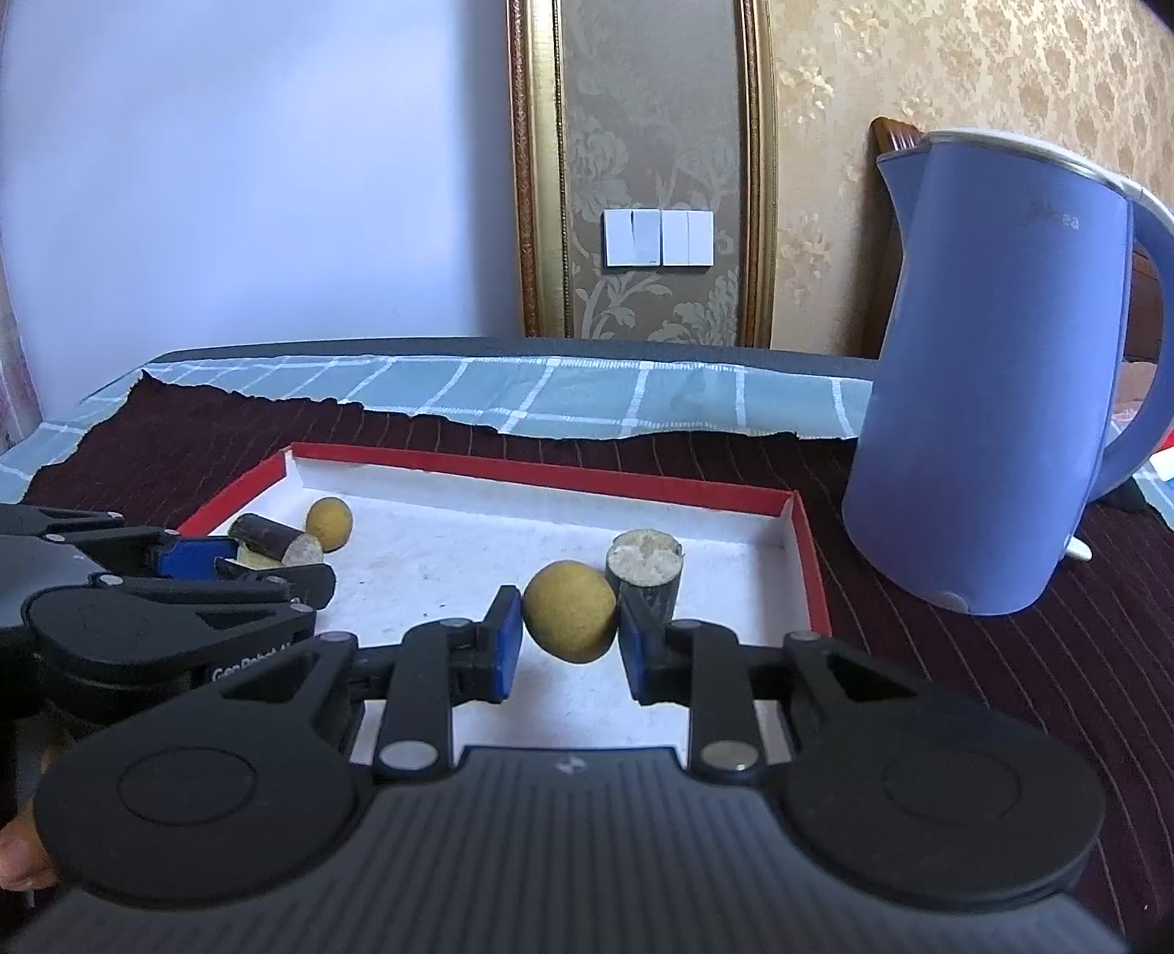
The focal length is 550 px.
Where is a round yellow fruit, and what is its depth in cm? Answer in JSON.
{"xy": [569, 604], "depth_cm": 13.4}
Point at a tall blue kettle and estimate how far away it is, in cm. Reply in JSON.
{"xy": [980, 461], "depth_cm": 20.1}
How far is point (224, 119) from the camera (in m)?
0.699
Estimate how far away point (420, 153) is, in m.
0.781
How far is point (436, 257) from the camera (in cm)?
87.3
